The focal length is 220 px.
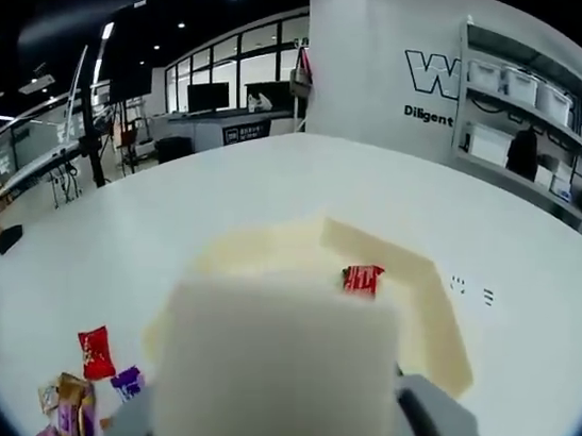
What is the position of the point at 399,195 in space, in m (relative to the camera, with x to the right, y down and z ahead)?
(0.200, -0.042, 0.377)

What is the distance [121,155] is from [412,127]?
477.6 cm

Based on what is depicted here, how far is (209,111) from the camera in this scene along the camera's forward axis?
7.788 feet

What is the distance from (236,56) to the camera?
10.972 ft

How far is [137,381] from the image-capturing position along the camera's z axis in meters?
0.090

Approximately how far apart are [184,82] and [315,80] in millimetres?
4133

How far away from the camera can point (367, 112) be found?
2105mm

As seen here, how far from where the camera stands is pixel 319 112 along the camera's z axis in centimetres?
228.0

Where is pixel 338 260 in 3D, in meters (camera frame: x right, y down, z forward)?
(0.047, 0.041, 0.213)

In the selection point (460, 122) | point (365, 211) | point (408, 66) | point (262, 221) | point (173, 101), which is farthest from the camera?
point (173, 101)

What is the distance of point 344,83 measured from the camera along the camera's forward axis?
1984 millimetres

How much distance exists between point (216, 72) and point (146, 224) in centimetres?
483.1

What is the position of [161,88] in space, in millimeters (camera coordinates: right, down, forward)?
(-3403, -3399, 4406)

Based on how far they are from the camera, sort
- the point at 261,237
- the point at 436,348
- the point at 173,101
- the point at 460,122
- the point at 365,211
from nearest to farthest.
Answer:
the point at 436,348, the point at 261,237, the point at 365,211, the point at 460,122, the point at 173,101

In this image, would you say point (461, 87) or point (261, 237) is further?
point (461, 87)

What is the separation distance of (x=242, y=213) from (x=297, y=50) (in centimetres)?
351.8

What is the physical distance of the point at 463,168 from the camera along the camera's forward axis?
161.7cm

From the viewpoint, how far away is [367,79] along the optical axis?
1.866 metres

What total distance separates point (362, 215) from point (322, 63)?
237.8 centimetres

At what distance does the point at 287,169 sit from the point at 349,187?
0.479ft

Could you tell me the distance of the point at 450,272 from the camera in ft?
0.657

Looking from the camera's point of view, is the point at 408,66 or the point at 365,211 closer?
the point at 365,211

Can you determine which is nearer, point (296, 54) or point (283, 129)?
point (283, 129)
